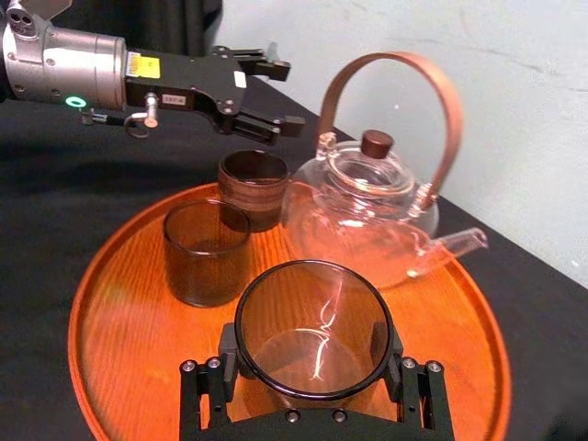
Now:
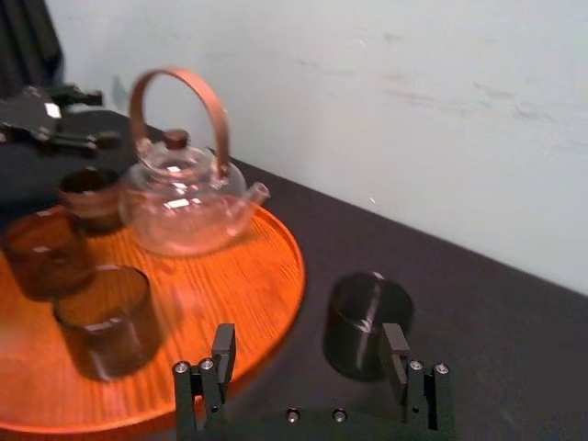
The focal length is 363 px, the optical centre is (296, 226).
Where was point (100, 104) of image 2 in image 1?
[282, 77]
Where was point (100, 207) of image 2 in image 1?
[261, 201]
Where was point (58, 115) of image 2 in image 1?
[244, 86]
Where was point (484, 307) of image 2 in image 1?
out of view
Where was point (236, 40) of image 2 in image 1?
[443, 26]
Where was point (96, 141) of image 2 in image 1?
[280, 126]
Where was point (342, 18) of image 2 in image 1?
out of view
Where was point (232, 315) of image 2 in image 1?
hidden
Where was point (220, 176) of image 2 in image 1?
[425, 206]
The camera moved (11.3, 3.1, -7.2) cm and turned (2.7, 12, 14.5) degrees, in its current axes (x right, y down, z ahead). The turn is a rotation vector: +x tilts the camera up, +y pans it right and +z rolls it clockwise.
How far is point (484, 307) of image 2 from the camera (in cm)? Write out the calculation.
In image 1: out of view, so can't triangulate
Depth ≈ 36.4 cm
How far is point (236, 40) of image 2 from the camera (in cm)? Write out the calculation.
In image 1: (443, 26)
Lens distortion: small
With the camera's turn undone = (443, 26) rotated by (-2.7, -12, -14.5) degrees = (311, 37)
Shift in x = 311 - 236 = 75 px
Pixels from centre = 311 - 296 = 15 px
Depth = (focal length * move right - pixels from centre * move ahead) / shift = (363 * 11.3 - 15 * (-7.2)) / 75 = (4101.9 - (-108)) / 75 = 4209.9 / 75 = 56.1 cm
